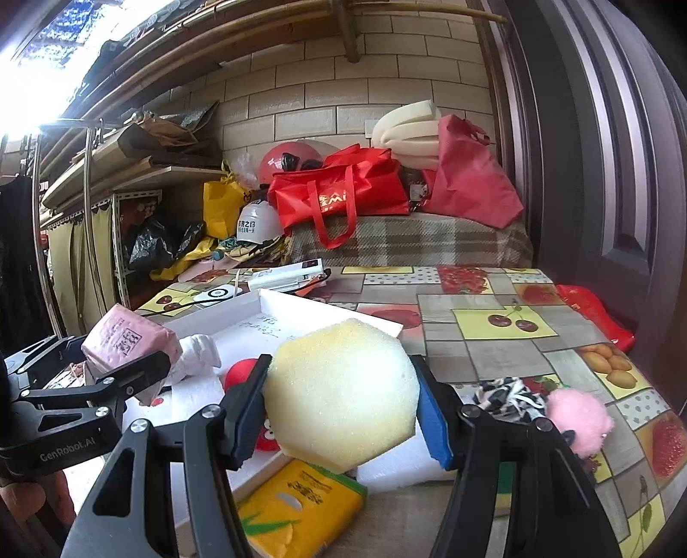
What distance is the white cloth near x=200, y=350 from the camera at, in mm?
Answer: around 235 millimeters
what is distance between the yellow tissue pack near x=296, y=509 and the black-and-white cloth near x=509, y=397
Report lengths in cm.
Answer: around 18 centimeters
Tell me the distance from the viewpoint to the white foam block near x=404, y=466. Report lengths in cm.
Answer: around 13 centimeters
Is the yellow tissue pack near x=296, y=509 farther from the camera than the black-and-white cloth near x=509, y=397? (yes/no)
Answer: no
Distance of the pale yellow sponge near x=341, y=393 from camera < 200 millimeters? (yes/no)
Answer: yes
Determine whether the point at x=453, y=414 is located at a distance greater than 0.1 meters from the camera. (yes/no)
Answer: no
